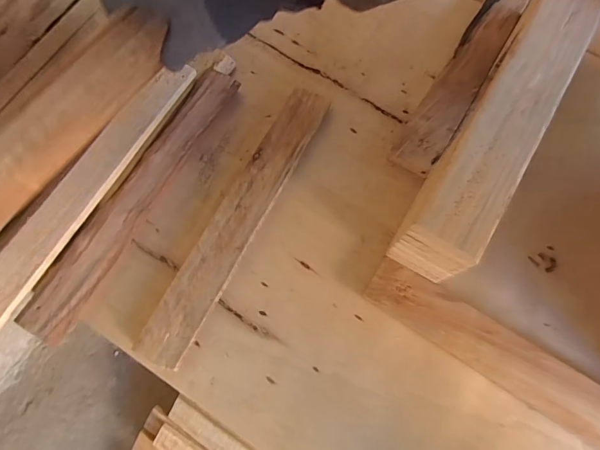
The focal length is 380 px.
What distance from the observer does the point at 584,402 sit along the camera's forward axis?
356 mm

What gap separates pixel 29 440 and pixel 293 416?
2.849 feet

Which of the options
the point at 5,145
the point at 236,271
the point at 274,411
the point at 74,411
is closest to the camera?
the point at 5,145

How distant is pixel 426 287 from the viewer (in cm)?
38.9

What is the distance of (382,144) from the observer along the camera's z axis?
17.97 inches

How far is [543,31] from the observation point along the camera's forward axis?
36.7 cm

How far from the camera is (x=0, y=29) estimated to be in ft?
1.202

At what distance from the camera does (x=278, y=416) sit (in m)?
0.360

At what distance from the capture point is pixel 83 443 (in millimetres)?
854

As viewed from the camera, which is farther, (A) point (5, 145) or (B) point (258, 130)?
(B) point (258, 130)

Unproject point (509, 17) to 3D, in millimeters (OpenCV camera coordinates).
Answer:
(273, -270, 501)

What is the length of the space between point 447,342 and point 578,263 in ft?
0.594

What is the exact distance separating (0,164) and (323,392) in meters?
0.333

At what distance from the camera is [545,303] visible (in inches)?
15.91

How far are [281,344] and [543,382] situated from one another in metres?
0.248

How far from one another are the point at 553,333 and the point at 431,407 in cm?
14.8

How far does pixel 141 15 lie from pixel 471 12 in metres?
0.419

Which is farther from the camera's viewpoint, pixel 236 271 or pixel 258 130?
pixel 258 130

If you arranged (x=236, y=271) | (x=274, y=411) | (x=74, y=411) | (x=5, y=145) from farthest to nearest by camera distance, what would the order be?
(x=74, y=411)
(x=236, y=271)
(x=274, y=411)
(x=5, y=145)

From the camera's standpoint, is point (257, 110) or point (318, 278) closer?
point (318, 278)

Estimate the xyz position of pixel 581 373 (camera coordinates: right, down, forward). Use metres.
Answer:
(0.270, 0.143, 0.370)

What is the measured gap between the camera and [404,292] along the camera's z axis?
387 millimetres

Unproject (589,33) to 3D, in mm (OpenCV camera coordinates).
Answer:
(278, -185, 371)
